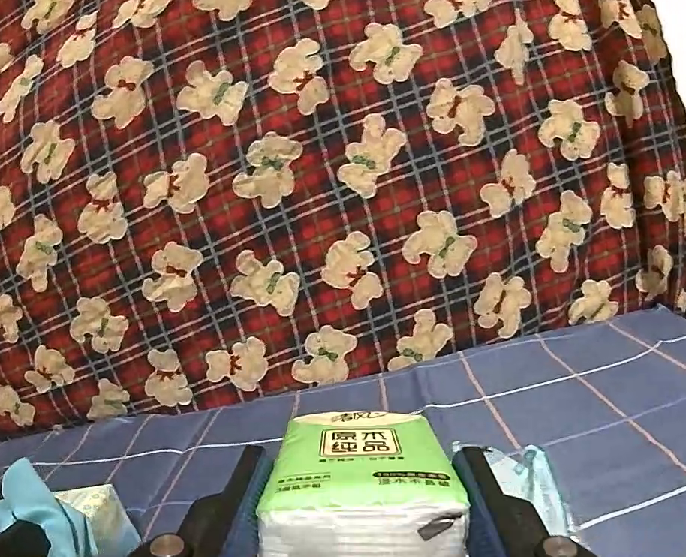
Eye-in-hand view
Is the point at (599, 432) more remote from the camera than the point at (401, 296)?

no

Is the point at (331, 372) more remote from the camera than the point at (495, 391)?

yes

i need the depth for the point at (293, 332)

approximately 48.6 centimetres

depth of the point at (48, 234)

approximately 43.5 centimetres

